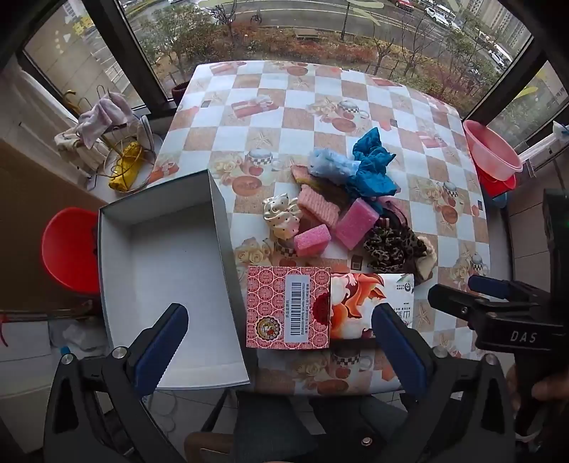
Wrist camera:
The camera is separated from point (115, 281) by 28.5 centimetres.
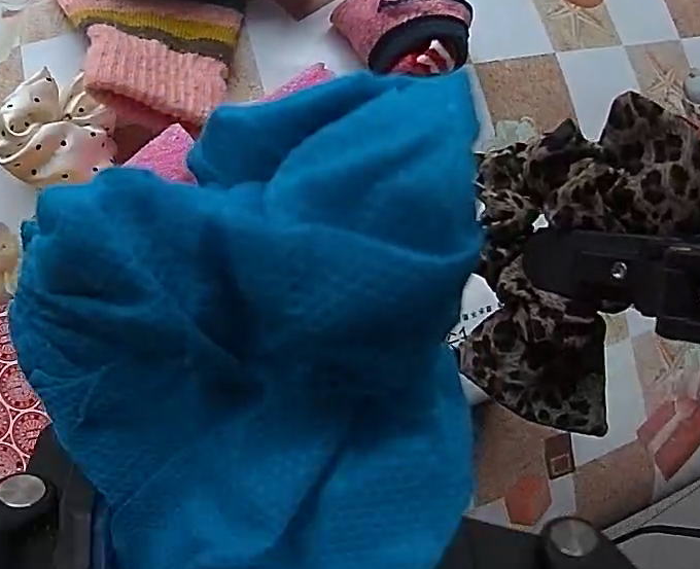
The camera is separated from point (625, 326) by 38.5 centimetres.
